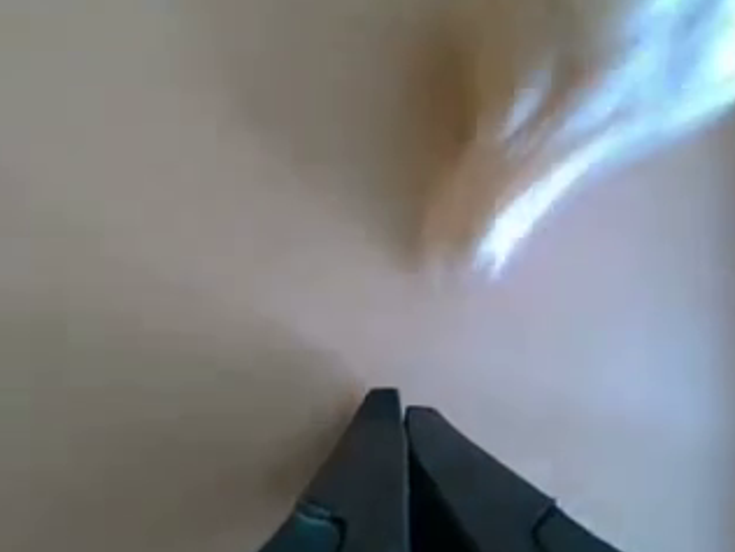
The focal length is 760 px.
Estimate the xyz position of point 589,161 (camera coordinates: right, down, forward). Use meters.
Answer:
(0.034, -0.017, 0.118)

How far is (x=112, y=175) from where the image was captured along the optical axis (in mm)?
109

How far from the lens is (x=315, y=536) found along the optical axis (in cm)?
6.6

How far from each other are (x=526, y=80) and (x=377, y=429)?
5.6 centimetres

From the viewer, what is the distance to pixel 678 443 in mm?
120

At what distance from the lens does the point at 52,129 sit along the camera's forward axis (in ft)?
0.357

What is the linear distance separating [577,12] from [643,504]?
0.240 feet

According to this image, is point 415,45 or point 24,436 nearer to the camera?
point 24,436

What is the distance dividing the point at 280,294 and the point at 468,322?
29 mm

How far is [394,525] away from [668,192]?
89mm

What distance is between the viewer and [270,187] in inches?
4.51

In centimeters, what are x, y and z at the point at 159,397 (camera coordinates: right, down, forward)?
(-2.9, 1.7, 10.2)

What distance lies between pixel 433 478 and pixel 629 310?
0.191 ft

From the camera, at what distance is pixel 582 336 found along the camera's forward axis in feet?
0.396

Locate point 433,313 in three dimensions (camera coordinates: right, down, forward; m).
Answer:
(0.010, 0.006, 0.115)

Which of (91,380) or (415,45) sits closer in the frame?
(91,380)

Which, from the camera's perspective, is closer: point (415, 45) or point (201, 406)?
point (201, 406)

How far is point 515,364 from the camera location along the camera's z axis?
117 mm

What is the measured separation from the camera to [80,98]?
0.111 meters

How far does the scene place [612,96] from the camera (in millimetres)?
112
